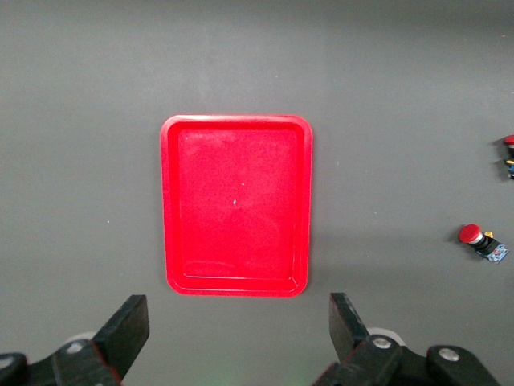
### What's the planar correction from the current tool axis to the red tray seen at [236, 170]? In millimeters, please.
Left by 32 millimeters and up by 73 millimeters.

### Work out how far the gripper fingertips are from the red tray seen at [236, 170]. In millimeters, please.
Approximately 423 millimeters.

